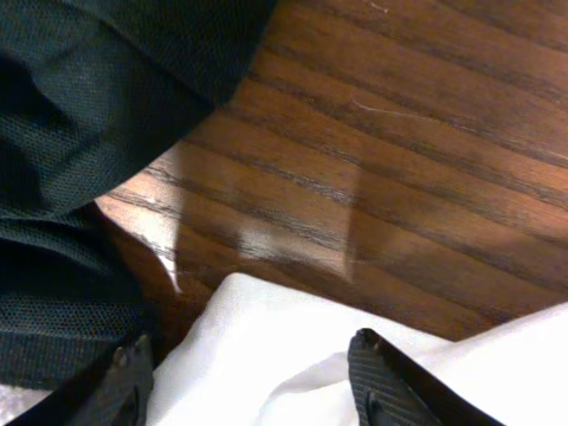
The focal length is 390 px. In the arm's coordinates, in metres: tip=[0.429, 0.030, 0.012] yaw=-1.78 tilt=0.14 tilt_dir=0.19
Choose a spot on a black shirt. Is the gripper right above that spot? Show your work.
Black shirt: at (1, 178)
Spot straight below the gripper: (250, 320)
Error right in the image ~ -0.054 m
Error up in the image ~ 0.043 m
Image right, in the arm's axes = (cos(yaw), sin(yaw)) = (cos(-1.78), sin(-1.78)) = (-0.208, -0.978)
Image up, in the arm's axes = (-sin(yaw), cos(yaw)) = (0.978, -0.208)
Move = error right * image right + error up * image up = -0.054 * (-0.208, -0.978) + 0.043 * (0.978, -0.208) = (0.053, 0.044) m
Target = tip + move = (0.429, 0.030) + (0.053, 0.044) = (0.482, 0.074) m
Distance to move = sqrt(0.053**2 + 0.044**2) = 0.069 m
Lined up (within 0.02 m)? 0.069 >= 0.02, so no
